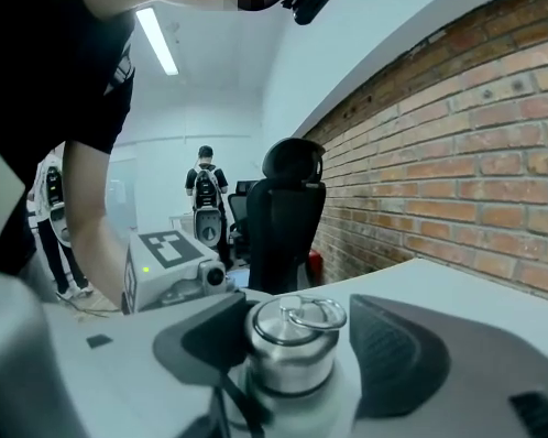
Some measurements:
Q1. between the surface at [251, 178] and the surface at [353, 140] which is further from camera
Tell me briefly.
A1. I'd go with the surface at [251, 178].

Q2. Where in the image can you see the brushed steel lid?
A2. [287, 349]

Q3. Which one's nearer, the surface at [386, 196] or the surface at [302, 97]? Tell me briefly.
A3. The surface at [386, 196] is closer.

